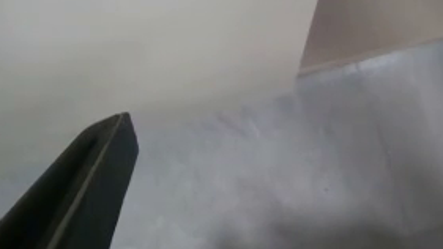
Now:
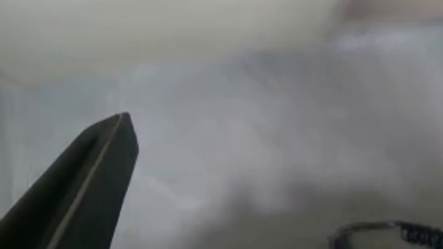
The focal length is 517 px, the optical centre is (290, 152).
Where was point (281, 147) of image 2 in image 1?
[263, 196]
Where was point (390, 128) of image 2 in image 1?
[379, 162]
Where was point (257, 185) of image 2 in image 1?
[241, 239]
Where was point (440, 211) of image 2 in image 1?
[440, 248]
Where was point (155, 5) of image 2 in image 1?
[90, 91]
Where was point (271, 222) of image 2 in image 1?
out of view
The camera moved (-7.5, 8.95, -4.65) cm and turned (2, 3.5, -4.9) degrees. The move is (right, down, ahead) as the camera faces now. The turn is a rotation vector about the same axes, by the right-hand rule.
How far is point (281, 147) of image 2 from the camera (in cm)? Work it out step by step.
Same point in image 1: (263, 196)
Lens distortion: small
Without the rotation = (263, 196) rotated by (-2, -3.5, 4.9) degrees = (227, 211)
Shift in y = 211 − 147 = 64 px
Pixels from centre = 211 − 152 = 59 px
Depth = (focal length × move down − pixels from centre × move ahead) ÷ shift = (517 × 8.95 − 59 × (-4.65)) ÷ 64 = (4627.15 − (-274.35)) ÷ 64 = 4901.5 ÷ 64 = 76.6 cm
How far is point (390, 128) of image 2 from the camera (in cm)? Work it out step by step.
Same point in image 1: (379, 162)
Lens distortion: small
Without the rotation = (379, 162) rotated by (-2, -3.5, 4.9) degrees = (345, 186)
Shift in y = 186 − 128 = 58 px
Pixels from centre = 186 − 152 = 34 px
Depth = (focal length × move down − pixels from centre × move ahead) ÷ shift = (517 × 8.95 − 34 × (-4.65)) ÷ 58 = (4627.15 − (-158.1)) ÷ 58 = 4785.25 ÷ 58 = 82.5 cm
